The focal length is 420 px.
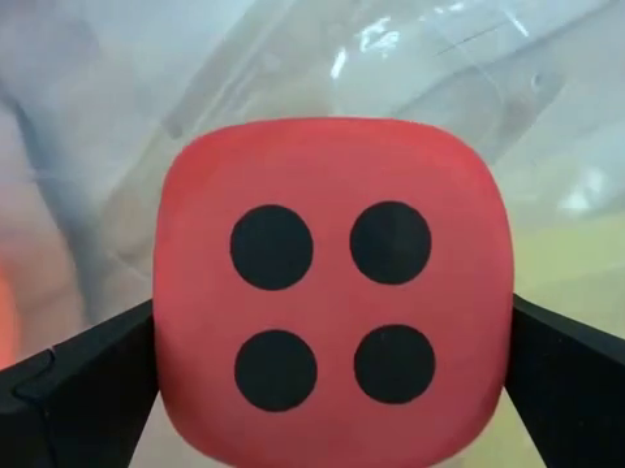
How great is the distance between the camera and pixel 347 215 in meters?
0.079

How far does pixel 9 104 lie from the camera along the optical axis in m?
0.170

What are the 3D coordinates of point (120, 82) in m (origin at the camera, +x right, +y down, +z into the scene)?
(-0.080, -0.063, 0.172)

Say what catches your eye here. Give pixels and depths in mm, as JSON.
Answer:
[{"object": "pink die", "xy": [333, 286], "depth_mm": 79}]

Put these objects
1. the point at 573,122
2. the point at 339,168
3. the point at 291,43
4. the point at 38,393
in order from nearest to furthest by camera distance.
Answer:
the point at 38,393 → the point at 339,168 → the point at 291,43 → the point at 573,122

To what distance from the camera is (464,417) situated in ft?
0.270

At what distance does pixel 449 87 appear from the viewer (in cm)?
18.8

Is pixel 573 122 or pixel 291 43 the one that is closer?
pixel 291 43

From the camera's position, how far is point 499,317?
0.273ft

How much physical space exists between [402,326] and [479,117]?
0.144m

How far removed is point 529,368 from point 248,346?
5.9 cm

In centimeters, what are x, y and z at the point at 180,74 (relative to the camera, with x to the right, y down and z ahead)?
(-5.5, -6.7, 17.4)

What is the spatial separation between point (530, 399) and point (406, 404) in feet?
0.096

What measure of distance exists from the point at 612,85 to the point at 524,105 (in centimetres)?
4.1

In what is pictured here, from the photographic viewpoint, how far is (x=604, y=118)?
0.199 m

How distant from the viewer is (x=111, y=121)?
17.6cm

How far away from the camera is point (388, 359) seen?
80mm

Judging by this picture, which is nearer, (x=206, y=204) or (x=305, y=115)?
(x=206, y=204)
